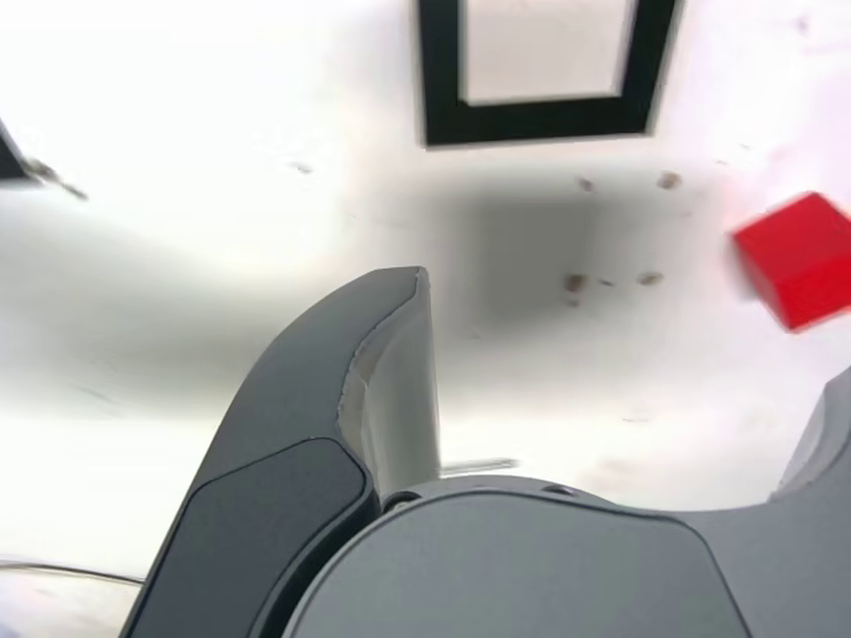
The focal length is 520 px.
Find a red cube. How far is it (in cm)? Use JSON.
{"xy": [795, 251], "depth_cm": 22.5}
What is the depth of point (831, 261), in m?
0.214
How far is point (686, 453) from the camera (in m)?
0.378
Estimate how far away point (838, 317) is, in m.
0.293
